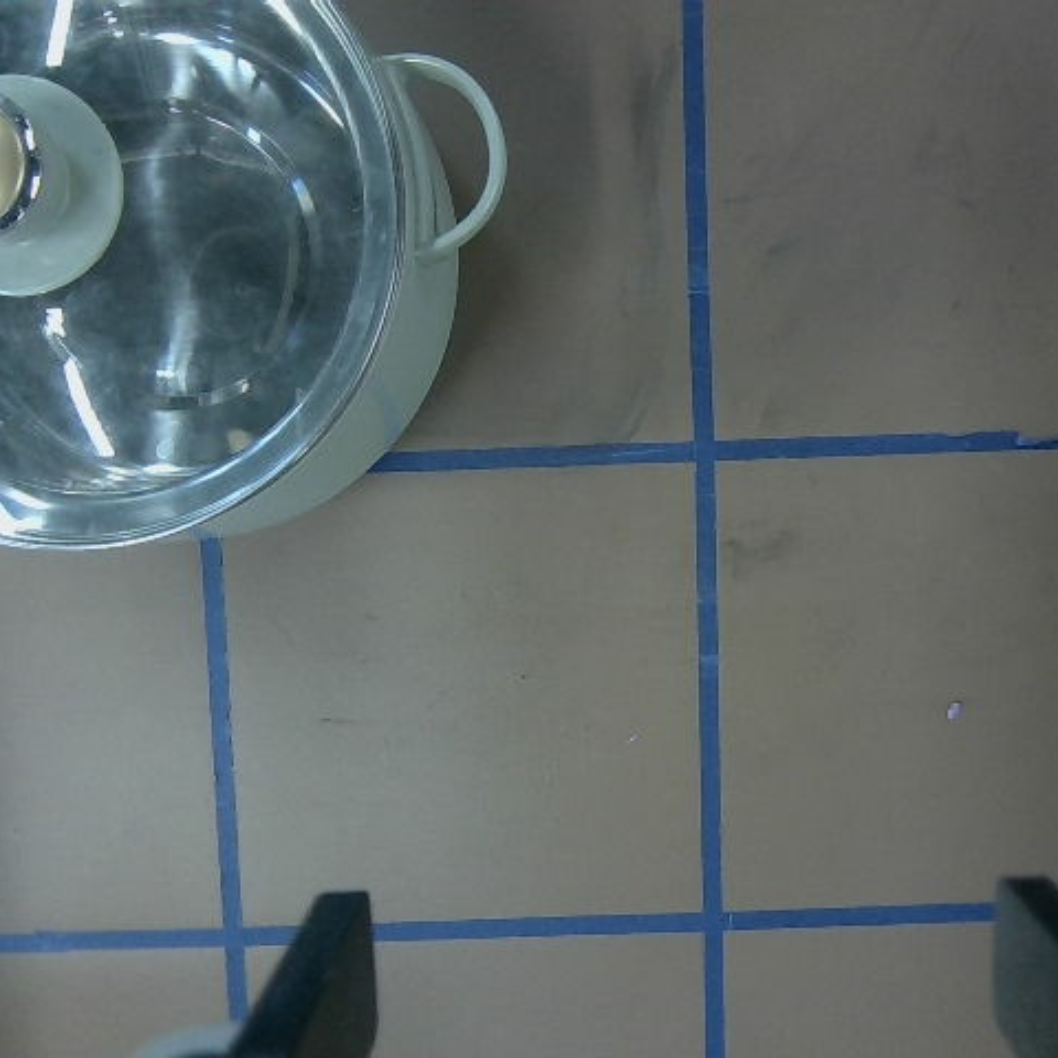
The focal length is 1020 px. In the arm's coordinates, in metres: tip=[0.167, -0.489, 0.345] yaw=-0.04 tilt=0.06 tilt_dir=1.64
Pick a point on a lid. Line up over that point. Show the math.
Lid: at (117, 406)
Going straight down, the gripper lands at: (633, 628)
Offset right in the image ≈ -0.204 m
Offset up in the image ≈ 0.104 m
Image right, in the arm's axes = (cos(yaw), sin(yaw)) = (cos(-0.04), sin(-0.04)) = (0.999, -0.040)
Image up, in the arm's axes = (-sin(yaw), cos(yaw)) = (0.040, 0.999)
Move = offset right · image right + offset up · image up = -0.204 · (0.999, -0.040) + 0.104 · (0.040, 0.999) = (-0.200, 0.112) m
New position = tip + move = (0.167, -0.489) + (-0.200, 0.112) = (-0.033, -0.377) m
Length of the move = √((-0.200)² + 0.112²) = 0.229 m
Already lined up (within 0.02 m)? 0.229 ≥ 0.02, so no
